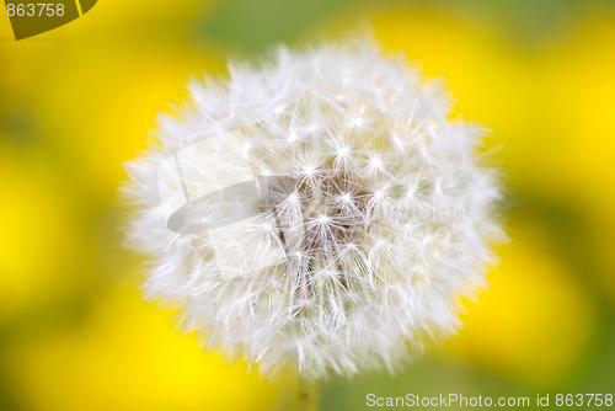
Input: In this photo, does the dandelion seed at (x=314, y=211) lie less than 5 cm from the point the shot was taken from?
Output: No
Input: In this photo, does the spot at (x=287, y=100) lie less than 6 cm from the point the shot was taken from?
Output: No
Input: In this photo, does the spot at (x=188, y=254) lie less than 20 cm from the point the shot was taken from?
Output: Yes
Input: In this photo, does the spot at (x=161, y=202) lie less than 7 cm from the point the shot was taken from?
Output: No
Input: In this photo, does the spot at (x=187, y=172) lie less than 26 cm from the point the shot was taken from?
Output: Yes
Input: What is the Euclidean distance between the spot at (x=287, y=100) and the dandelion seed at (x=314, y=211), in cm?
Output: Roughly 1.6 cm
